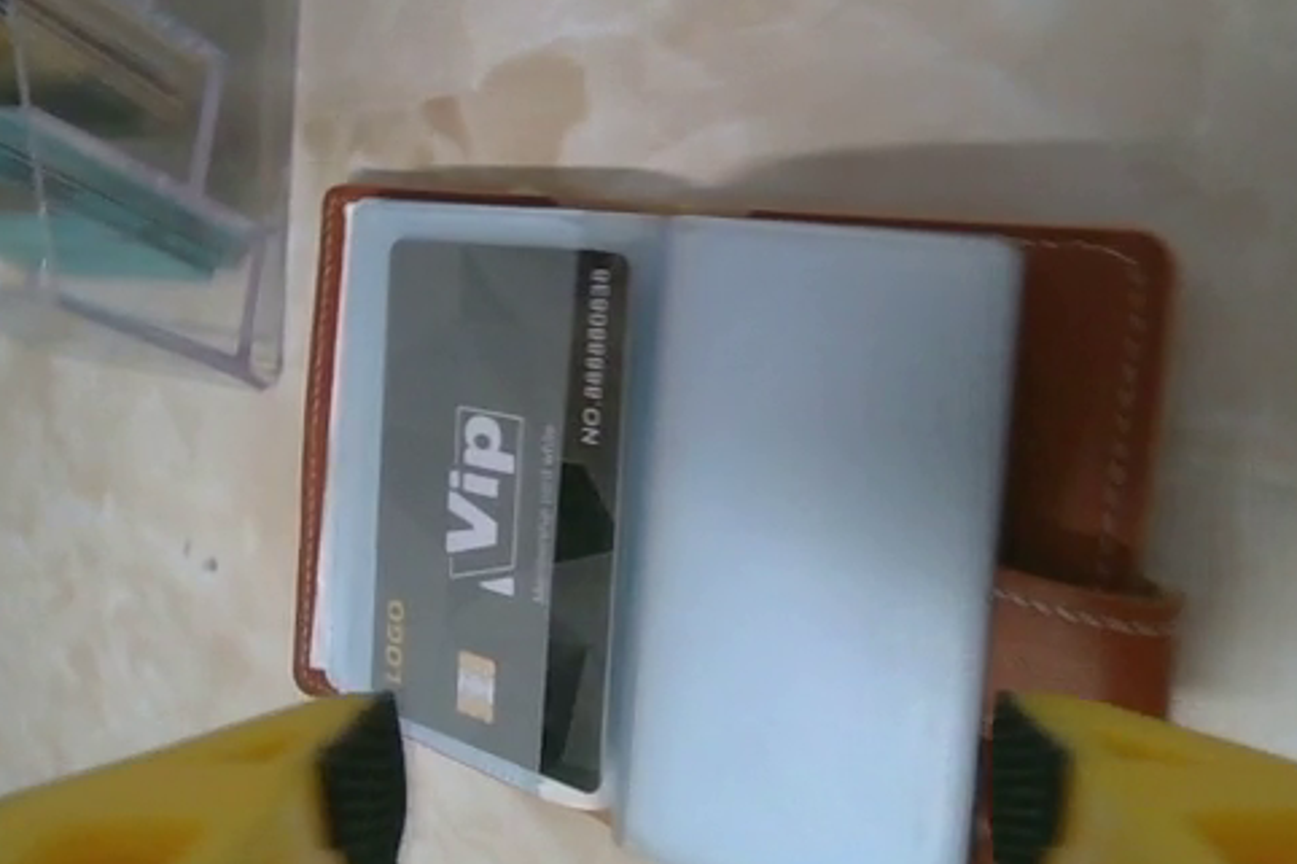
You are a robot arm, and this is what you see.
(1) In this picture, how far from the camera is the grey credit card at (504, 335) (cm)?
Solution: From the viewpoint of this photo, the grey credit card at (504, 335) is 17.4 cm away.
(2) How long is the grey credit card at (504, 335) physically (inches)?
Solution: In the real world, the longest dimension of the grey credit card at (504, 335) is about 3.4 in.
